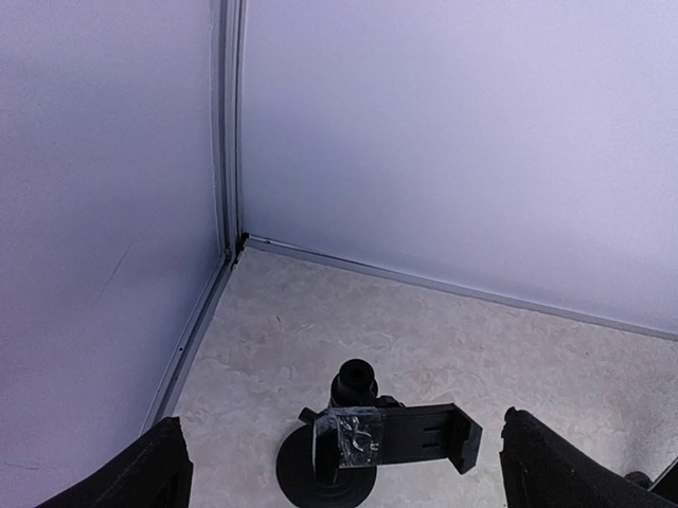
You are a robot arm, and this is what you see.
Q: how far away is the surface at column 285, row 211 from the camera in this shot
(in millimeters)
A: 575 mm
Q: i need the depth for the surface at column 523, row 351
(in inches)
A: 20.7 in
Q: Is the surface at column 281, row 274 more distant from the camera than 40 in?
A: no
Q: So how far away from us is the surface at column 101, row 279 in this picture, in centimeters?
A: 28.1 cm
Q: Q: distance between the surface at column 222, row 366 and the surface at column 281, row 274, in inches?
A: 6.8 in
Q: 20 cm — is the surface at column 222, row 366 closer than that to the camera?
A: no
